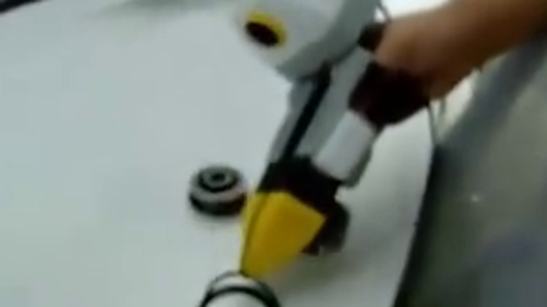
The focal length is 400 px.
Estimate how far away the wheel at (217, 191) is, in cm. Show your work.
Real span ≈ 3.7 cm
Endpoints: (217, 165), (217, 216)
Apparent span = 216 − 165 = 51 px
Depth = focal length × real span ÷ apparent span = 400 × 3.7 ÷ 51 = 29.0 cm
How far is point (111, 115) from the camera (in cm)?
41.8
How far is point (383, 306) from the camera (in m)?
0.205
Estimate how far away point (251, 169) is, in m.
0.327
